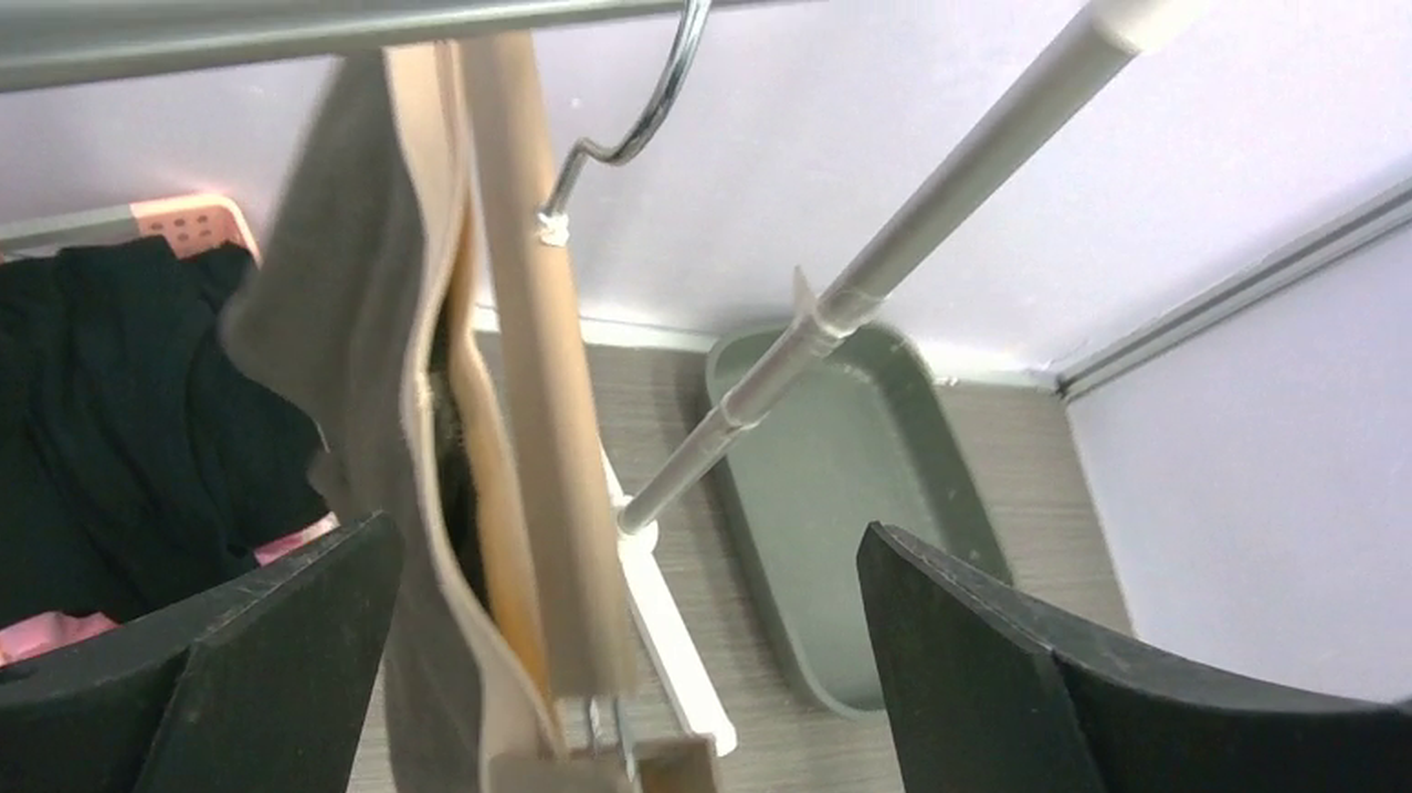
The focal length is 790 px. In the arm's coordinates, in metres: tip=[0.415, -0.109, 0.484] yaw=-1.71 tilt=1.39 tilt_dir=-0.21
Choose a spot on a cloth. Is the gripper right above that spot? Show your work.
Cloth: pixel (119, 510)
Where the gripper would land: (386, 778)
Error right in the picture ≈ -0.182 m
Error up in the picture ≈ 0.130 m
Picture right, in the arm's axes = (cos(yaw), sin(yaw)) = (cos(-1.71), sin(-1.71)) = (-0.139, -0.990)
Picture up, in the arm's axes = (-sin(yaw), cos(yaw)) = (0.990, -0.139)
Move = error right * picture right + error up * picture up = -0.182 * (-0.139, -0.990) + 0.130 * (0.990, -0.139) = (0.154, 0.162) m
Target = tip + move = (0.415, -0.109) + (0.154, 0.162) = (0.569, 0.053) m
Length of the move = sqrt(0.154^2 + 0.162^2) = 0.224 m
Lined up (within 0.02 m)? 0.224 >= 0.02, so no
